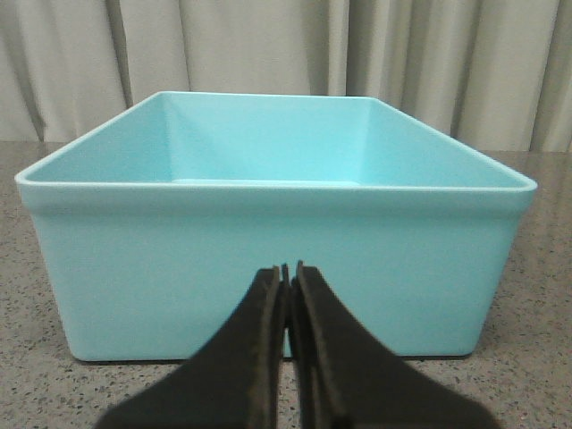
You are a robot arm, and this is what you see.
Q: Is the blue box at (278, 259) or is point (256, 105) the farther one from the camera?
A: point (256, 105)
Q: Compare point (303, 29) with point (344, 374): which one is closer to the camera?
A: point (344, 374)
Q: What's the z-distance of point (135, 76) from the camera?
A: 62.8 cm
